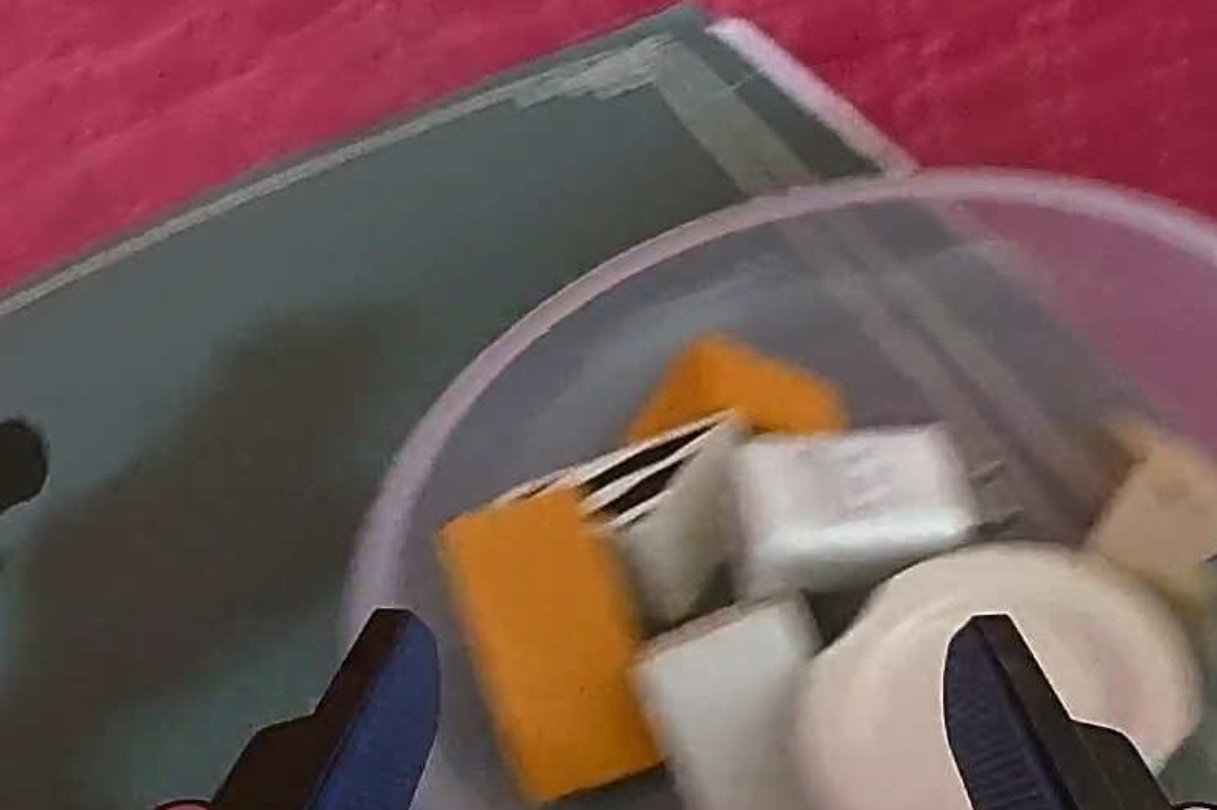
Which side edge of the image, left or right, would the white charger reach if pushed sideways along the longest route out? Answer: left
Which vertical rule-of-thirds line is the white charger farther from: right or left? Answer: left
